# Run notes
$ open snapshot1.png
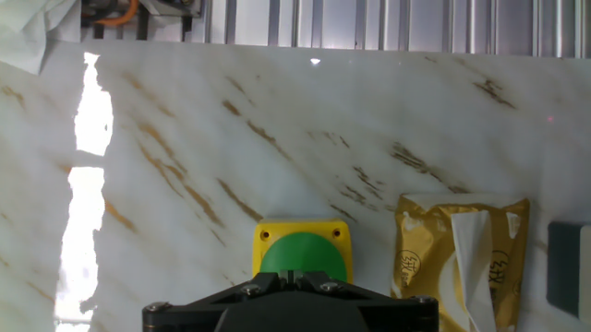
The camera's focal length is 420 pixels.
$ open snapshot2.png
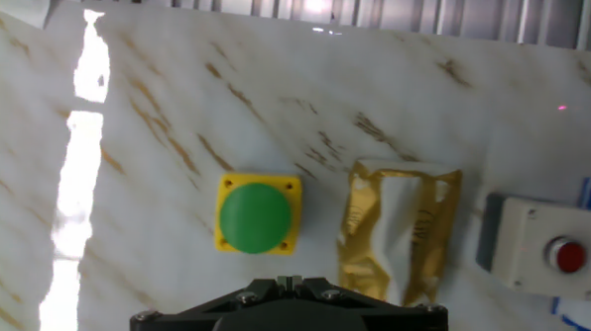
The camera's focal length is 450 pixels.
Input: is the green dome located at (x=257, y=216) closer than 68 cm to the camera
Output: yep
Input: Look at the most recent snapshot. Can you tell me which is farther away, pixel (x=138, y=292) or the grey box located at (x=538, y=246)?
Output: pixel (x=138, y=292)
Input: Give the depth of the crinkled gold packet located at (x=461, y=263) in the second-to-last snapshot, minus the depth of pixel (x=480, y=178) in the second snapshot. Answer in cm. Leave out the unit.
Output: -16.8
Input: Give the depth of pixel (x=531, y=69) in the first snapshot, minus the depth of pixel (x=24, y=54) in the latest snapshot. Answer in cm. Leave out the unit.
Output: -7.3
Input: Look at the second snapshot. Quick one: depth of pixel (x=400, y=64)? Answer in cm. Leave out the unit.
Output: 44.5
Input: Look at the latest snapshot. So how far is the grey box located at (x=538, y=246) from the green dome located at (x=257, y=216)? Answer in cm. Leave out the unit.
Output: 23.1
